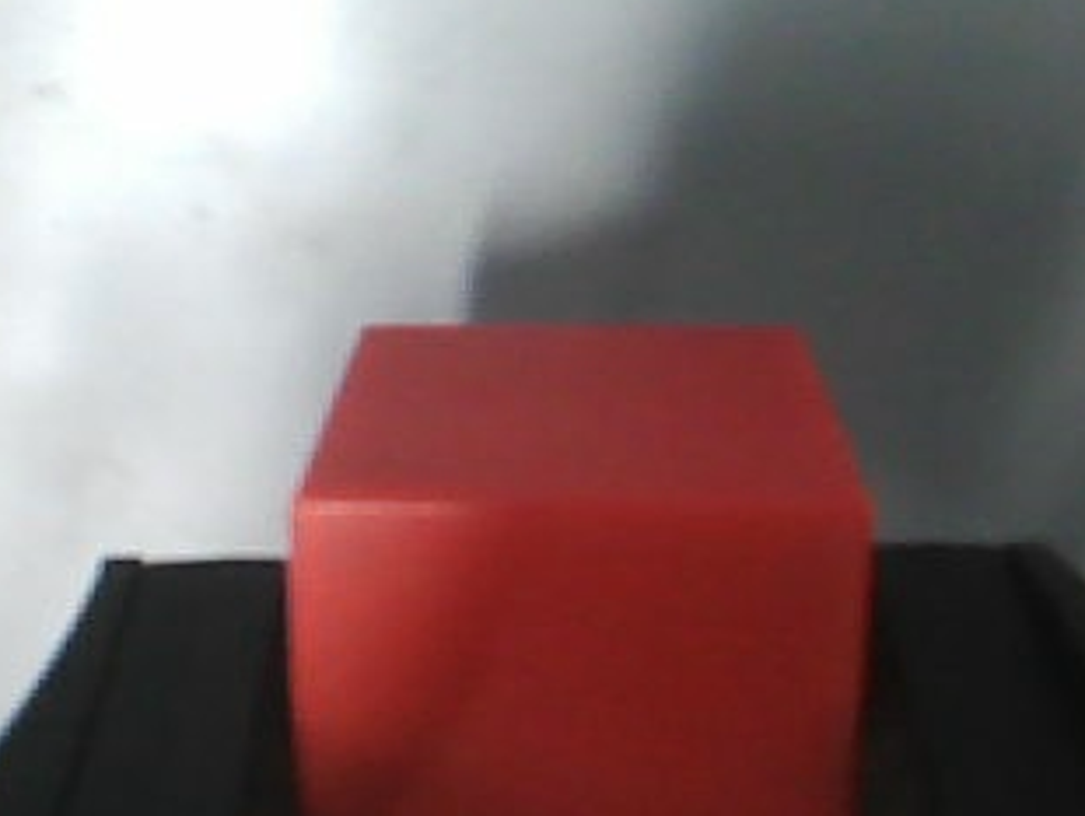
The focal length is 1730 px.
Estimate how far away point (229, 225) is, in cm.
17.9
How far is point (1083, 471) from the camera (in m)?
0.184
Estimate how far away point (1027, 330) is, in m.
0.182
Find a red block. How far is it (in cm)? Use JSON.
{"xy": [582, 544], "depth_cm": 9.7}
